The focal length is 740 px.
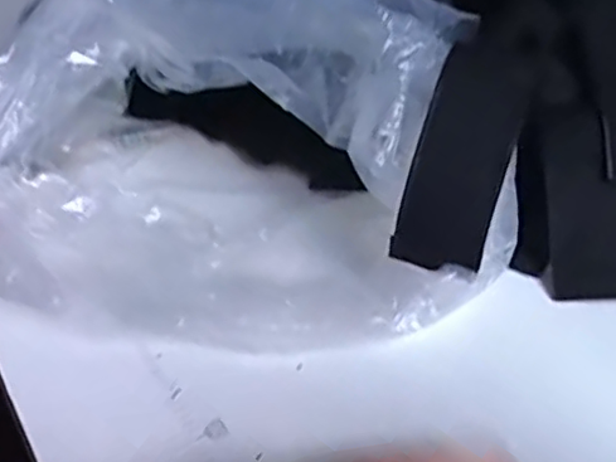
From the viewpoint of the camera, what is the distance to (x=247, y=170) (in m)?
0.55

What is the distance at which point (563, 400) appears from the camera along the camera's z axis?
1.347 feet

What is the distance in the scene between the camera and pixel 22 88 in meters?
0.47

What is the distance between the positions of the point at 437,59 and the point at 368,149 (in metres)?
0.06

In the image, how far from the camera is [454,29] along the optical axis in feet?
1.41

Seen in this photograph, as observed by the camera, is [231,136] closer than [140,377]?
No

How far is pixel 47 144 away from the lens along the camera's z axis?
0.50 meters

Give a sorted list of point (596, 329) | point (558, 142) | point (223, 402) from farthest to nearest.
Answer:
point (558, 142)
point (596, 329)
point (223, 402)

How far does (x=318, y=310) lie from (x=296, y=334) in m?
0.02

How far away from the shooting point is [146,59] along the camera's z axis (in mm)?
519

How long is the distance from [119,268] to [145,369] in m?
0.07

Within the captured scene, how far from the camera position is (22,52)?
18.61 inches

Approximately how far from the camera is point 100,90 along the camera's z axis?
505 mm

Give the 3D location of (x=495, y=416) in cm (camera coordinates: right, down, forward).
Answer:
(10.2, 10.1, 40.1)

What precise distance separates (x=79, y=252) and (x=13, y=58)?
137mm

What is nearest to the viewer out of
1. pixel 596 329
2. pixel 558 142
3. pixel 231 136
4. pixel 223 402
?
pixel 223 402

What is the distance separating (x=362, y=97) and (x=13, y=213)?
21.9 cm

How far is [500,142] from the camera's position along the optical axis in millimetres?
402

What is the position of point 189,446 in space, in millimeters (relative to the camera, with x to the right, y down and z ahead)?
(-60, 110, 366)

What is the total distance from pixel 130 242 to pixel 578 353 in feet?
0.90

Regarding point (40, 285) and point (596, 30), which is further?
point (596, 30)

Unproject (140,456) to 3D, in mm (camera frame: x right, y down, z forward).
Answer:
(-84, 113, 360)

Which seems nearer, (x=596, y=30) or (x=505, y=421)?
(x=505, y=421)
